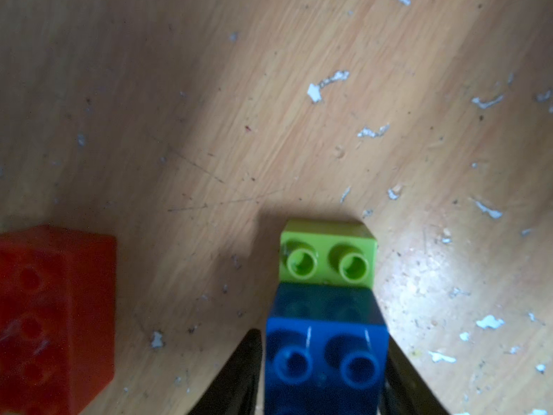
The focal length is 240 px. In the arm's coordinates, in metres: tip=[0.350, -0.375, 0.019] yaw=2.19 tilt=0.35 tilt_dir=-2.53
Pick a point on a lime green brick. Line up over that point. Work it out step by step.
Lime green brick: pixel (327, 258)
Where the gripper would land: (312, 339)
Offset right in the image ≈ 0.005 m
Offset up in the image ≈ 0.036 m
Image right, in the arm's axes = (cos(yaw), sin(yaw)) = (cos(2.19), sin(2.19)) = (-0.580, 0.814)
Image up, in the arm's axes = (-sin(yaw), cos(yaw)) = (-0.814, -0.580)
Move = offset right × image right + offset up × image up = 0.005 × (-0.580, 0.814) + 0.036 × (-0.814, -0.580) = (-0.032, -0.017) m
Target = tip + move = (0.350, -0.375) + (-0.032, -0.017) = (0.318, -0.392) m
Length of the move = √((-0.032)² + (-0.017)²) = 0.036 m
Already lined up (within 0.02 m)? 0.036 ≥ 0.02, so no
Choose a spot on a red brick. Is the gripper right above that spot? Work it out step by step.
Red brick: pixel (45, 314)
Where the gripper would land: (312, 339)
Offset right in the image ≈ -0.088 m
Offset up in the image ≈ 0.018 m
Image right, in the arm's axes = (cos(yaw), sin(yaw)) = (cos(2.19), sin(2.19)) = (-0.580, 0.814)
Image up, in the arm's axes = (-sin(yaw), cos(yaw)) = (-0.814, -0.580)
Move = offset right × image right + offset up × image up = -0.088 × (-0.580, 0.814) + 0.018 × (-0.814, -0.580) = (0.036, -0.082) m
Target = tip + move = (0.350, -0.375) + (0.036, -0.082) = (0.386, -0.457) m
Length of the move = √(0.036² + (-0.082)²) = 0.090 m
Lined up (within 0.02 m)? 0.090 ≥ 0.02, so no
